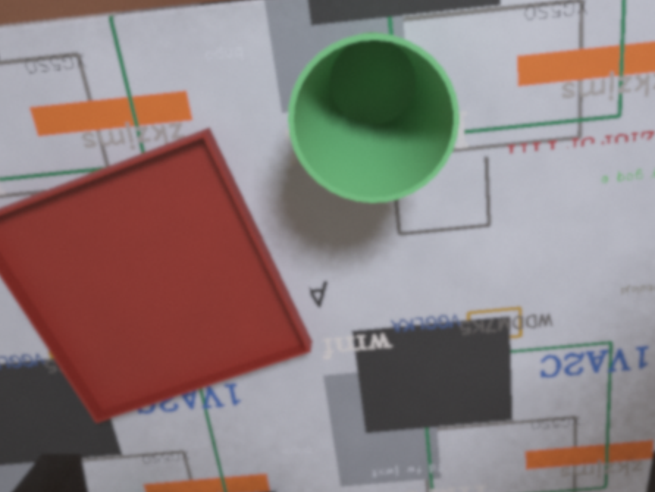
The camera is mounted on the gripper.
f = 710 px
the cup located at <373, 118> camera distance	0.472 m.
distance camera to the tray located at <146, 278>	0.531 m.
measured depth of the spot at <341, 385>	0.565 m.
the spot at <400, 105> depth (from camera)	0.468 m.
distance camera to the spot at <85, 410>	0.587 m.
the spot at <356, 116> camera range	0.473 m.
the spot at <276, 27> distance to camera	0.456 m.
